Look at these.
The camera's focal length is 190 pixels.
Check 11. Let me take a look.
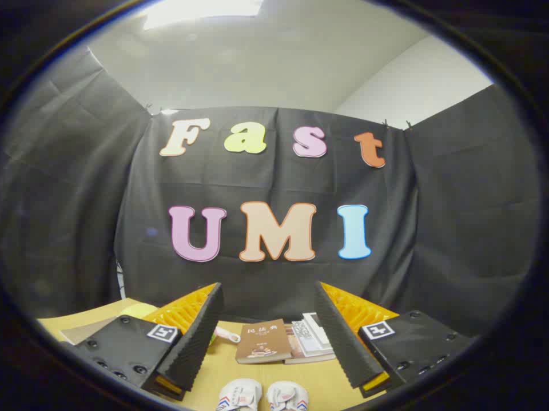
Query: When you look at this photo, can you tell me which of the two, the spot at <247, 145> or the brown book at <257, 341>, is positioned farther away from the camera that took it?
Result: spot at <247, 145>
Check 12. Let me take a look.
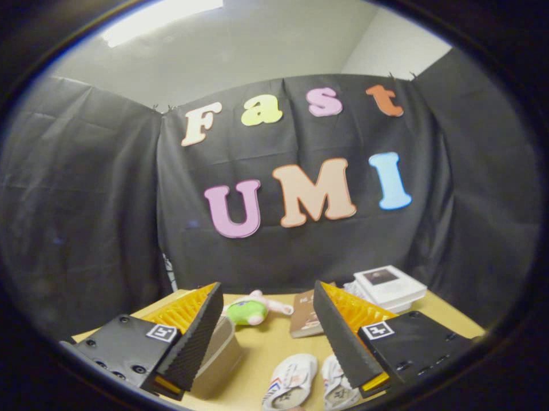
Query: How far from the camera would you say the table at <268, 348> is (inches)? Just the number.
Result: 14.7
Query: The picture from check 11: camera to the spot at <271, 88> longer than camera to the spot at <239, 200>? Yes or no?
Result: Yes.
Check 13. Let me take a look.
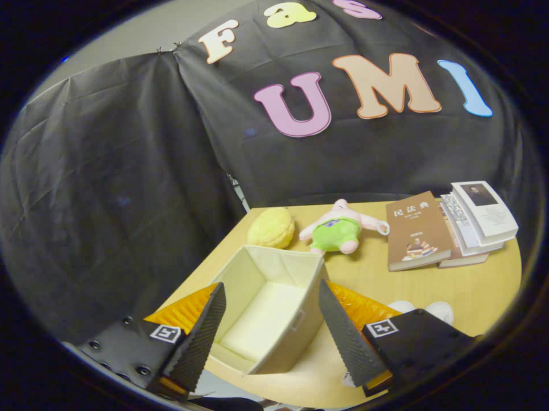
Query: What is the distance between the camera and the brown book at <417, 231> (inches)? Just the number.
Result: 14.6
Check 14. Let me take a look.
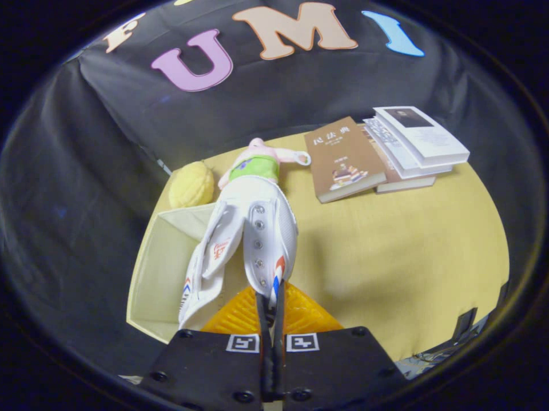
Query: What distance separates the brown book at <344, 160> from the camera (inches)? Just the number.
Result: 16.4
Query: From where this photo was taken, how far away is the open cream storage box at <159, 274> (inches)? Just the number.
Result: 12.5
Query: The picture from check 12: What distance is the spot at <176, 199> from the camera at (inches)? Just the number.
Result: 39.7
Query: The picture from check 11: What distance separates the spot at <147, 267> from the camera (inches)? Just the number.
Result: 31.2
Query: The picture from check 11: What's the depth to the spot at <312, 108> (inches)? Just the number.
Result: 105.1
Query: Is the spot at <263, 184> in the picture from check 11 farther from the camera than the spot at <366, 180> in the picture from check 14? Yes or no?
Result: Yes.
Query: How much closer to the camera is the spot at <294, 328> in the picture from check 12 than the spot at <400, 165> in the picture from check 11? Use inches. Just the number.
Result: 22.1
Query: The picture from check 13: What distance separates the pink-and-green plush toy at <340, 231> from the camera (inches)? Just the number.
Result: 17.3
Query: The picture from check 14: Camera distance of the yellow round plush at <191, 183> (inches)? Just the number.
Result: 20.6
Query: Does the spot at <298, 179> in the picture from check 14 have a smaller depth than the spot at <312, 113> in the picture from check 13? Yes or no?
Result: Yes.
